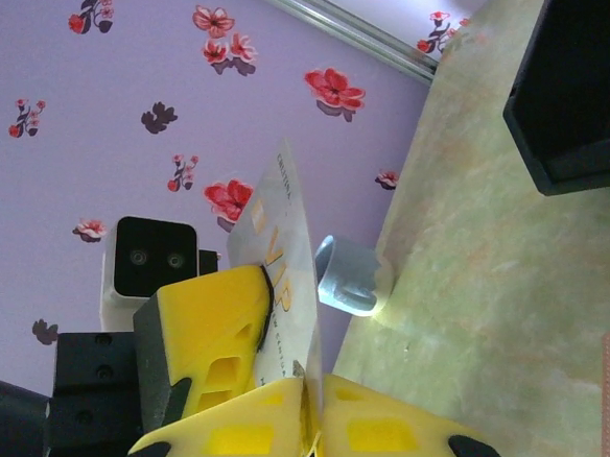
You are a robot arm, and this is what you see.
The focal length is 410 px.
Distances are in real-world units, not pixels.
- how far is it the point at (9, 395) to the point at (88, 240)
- 46.7 centimetres
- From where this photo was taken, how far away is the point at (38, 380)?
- 58.0 centimetres
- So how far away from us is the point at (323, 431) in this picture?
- 6.6 centimetres
